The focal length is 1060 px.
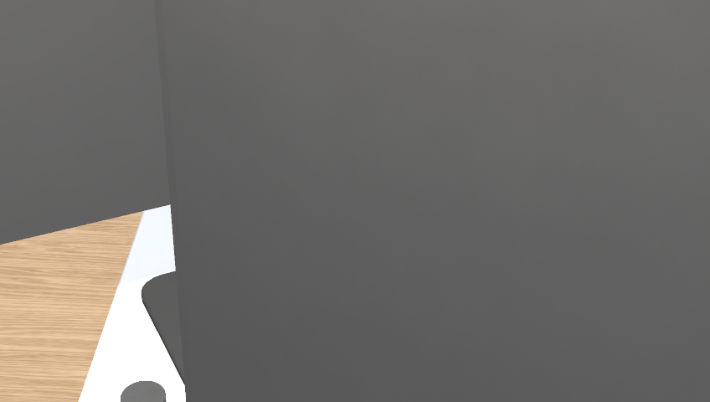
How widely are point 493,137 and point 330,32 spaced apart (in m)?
0.084

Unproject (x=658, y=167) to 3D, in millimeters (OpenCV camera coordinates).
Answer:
(115, -13, 401)

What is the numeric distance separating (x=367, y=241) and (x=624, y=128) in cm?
14.6

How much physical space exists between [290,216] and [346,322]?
0.205 ft

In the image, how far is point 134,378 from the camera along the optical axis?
91.2 cm

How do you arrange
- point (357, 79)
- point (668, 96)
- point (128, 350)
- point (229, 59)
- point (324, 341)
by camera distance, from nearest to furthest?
point (668, 96), point (357, 79), point (229, 59), point (324, 341), point (128, 350)

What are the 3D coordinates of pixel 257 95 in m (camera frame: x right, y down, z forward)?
(-0.046, -0.049, 0.493)

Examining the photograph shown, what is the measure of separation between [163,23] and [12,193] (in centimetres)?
34.5

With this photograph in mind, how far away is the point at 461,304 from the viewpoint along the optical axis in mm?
488

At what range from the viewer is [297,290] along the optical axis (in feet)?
1.783

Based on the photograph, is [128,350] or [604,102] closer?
[604,102]

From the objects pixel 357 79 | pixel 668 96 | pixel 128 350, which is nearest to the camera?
pixel 668 96

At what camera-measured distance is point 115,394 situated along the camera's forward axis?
0.896 m

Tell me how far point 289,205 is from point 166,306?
1.614ft

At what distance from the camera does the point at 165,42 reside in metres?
0.514

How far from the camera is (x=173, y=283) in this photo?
1.006m

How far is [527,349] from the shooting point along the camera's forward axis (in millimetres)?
480

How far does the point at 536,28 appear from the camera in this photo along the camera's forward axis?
0.400m

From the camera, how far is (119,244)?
238.5cm

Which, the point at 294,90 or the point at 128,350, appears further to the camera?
the point at 128,350

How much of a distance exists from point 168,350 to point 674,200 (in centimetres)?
61.5

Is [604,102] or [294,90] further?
[294,90]

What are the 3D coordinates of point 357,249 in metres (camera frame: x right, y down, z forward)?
(0.001, 0.023, 0.507)
